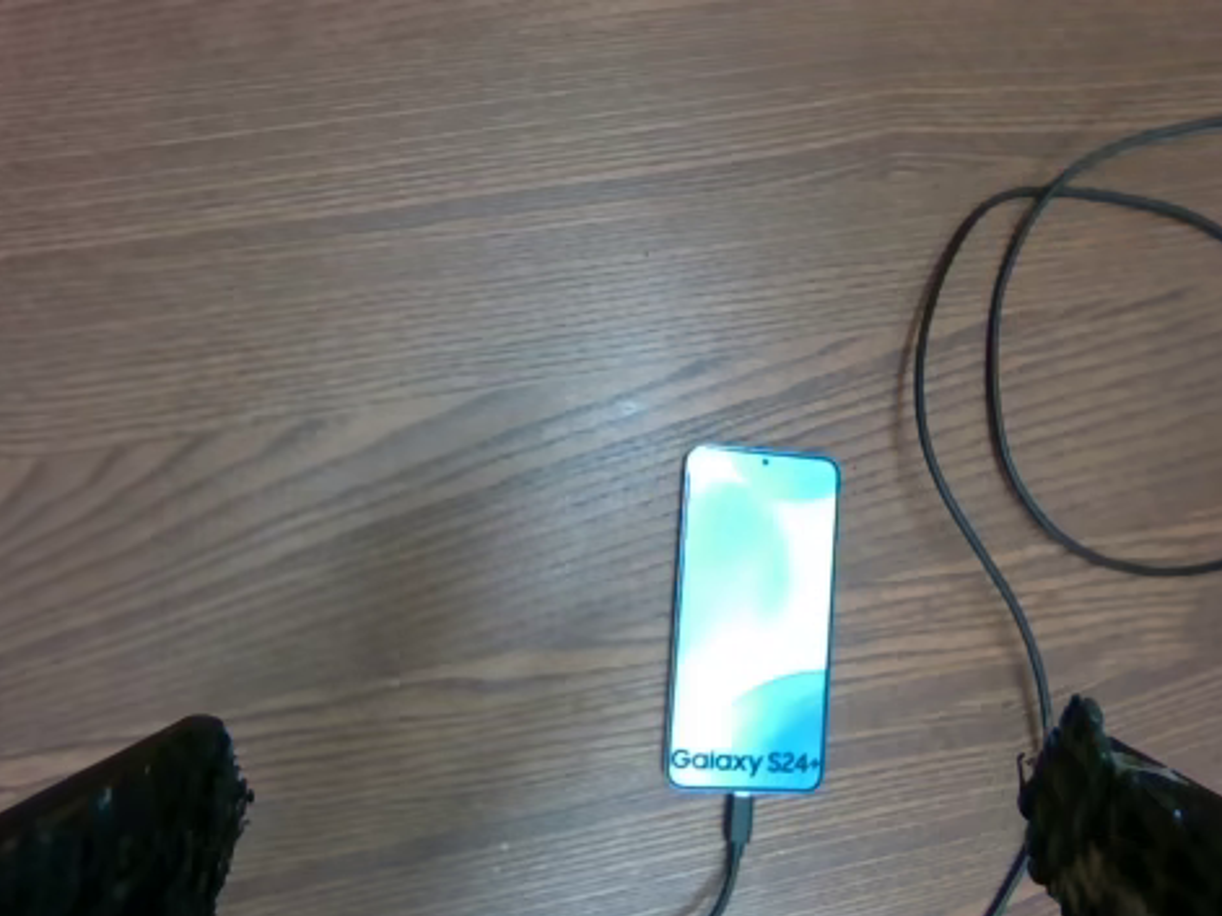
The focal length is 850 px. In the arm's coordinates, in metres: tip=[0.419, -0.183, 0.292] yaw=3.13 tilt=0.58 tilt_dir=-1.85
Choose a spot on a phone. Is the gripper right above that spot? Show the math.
Phone: at (761, 494)
Going straight down, the gripper lands at: (533, 605)
Gap right in the image ≈ 0.104 m
Gap up in the image ≈ 0.053 m
Image right, in the arm's axes = (cos(yaw), sin(yaw)) = (cos(3.13), sin(3.13)) = (-1.000, 0.012)
Image up, in the arm's axes = (-sin(yaw), cos(yaw)) = (-0.012, -1.000)
Move = gap right × image right + gap up × image up = 0.104 × (-1.000, 0.012) + 0.053 × (-0.012, -1.000) = (-0.105, -0.052) m
Goal = tip + move = (0.419, -0.183) + (-0.105, -0.052) = (0.314, -0.235) m
Distance to move = √((-0.105)² + (-0.052)²) = 0.117 m
Lined up (within 0.02 m)? 0.117 ≥ 0.02, so no
